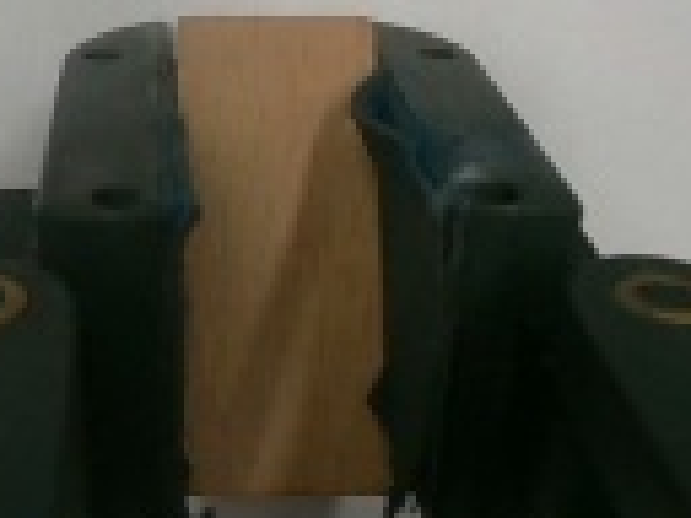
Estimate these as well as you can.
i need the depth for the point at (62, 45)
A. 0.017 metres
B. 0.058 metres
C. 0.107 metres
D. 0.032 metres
C.
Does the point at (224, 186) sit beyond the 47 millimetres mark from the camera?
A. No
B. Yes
B.
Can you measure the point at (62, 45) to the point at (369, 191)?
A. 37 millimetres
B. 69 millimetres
A.
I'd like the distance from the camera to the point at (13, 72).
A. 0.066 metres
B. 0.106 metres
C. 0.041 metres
B.
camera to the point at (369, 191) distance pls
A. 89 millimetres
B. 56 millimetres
A.
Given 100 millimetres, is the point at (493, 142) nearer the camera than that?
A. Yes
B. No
A.
